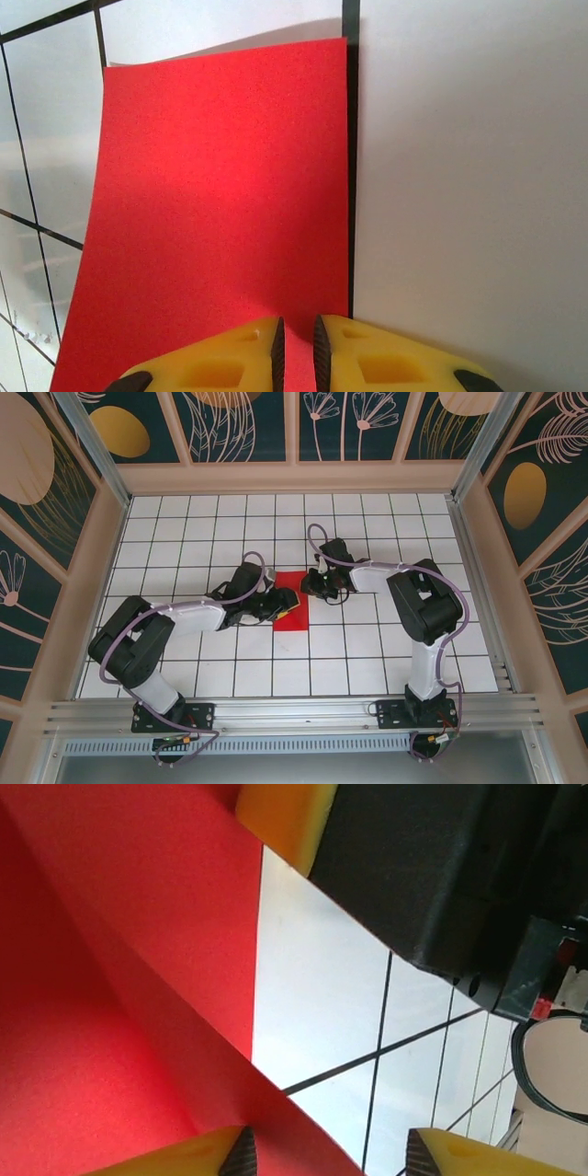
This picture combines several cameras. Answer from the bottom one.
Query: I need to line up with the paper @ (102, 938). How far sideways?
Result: 2.3in left
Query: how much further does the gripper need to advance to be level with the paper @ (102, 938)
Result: 1.4in
